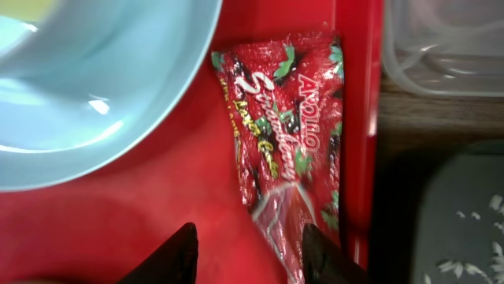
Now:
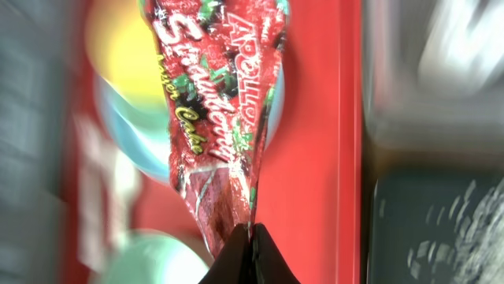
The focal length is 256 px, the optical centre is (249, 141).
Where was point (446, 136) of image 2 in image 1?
[503, 82]
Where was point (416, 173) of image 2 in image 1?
[448, 144]
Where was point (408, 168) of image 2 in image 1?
[437, 136]
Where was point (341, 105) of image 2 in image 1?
[336, 19]
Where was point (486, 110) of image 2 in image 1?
out of view
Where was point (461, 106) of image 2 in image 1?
out of view
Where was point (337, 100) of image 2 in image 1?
[327, 10]
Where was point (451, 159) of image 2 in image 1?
[502, 121]
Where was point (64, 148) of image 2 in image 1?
out of view
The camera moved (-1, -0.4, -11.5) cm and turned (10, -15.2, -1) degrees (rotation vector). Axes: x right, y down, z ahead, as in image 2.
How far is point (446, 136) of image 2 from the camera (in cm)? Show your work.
Same point in image 1: (503, 82)
Lens distortion: small
Corrected for the turn = (503, 82) rotated by (-10, 15.2, 1) degrees = (680, 120)
Shift in x = 680 − 446 = 234 px
Pixels from centre = 680 − 249 = 431 px
Depth = (focal length × move right − pixels from centre × move ahead) ÷ shift = (256 × (-1) − 431 × (-11.5)) ÷ 234 = (-256 − (-4956.5)) ÷ 234 = 4700.5 ÷ 234 = 20.1 cm
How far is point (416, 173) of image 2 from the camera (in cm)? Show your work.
Same point in image 1: (448, 144)
Lens distortion: small
Corrected for the turn = (448, 144) rotated by (-10, 15.2, 1) degrees = (596, 203)
Shift in x = 596 − 416 = 180 px
Pixels from centre = 596 − 249 = 347 px
Depth = (focal length × move right − pixels from centre × move ahead) ÷ shift = (256 × (-1) − 347 × (-11.5)) ÷ 180 = (-256 − (-3990.5)) ÷ 180 = 3734.5 ÷ 180 = 20.7 cm
